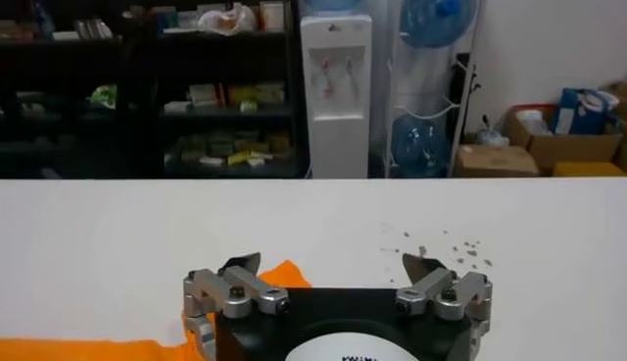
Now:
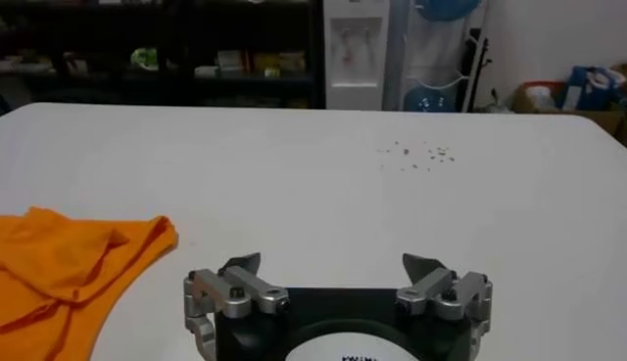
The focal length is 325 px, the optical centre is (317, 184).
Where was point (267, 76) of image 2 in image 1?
[244, 110]
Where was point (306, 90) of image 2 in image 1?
[286, 123]
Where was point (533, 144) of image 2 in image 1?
[591, 230]
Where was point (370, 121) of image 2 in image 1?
[368, 196]
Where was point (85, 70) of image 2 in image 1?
[42, 109]
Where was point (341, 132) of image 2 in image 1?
[330, 218]
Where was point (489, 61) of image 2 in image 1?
[478, 86]
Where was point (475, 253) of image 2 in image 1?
out of view
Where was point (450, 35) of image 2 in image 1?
[435, 60]
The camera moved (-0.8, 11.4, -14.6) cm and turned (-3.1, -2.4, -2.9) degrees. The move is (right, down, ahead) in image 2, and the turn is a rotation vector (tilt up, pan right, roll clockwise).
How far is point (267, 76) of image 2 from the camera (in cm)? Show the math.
Match in image 1: (244, 110)
Lens distortion: small
Corrected for the turn = (244, 110) rotated by (3.1, 2.4, 2.9) degrees = (262, 89)
Shift in y = 89 - 76 = 13 px
Pixels from centre = 89 - 184 = -95 px
Depth = (focal length * move down - pixels from centre * move ahead) / shift = (325 * 11.4 - (-95) * (-14.6)) / 13 = (3705 - 1387) / 13 = 2318 / 13 = 178.3 cm
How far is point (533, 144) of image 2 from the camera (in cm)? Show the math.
Match in image 1: (591, 230)
Lens distortion: small
Corrected for the turn = (591, 230) rotated by (3.1, 2.4, 2.9) degrees = (611, 228)
Shift in y = 228 - 144 = 84 px
Pixels from centre = 228 - 184 = 44 px
Depth = (focal length * move down - pixels from centre * move ahead) / shift = (325 * 11.4 - 44 * (-14.6)) / 84 = (3705 - (-642.4)) / 84 = 4347.4 / 84 = 51.8 cm
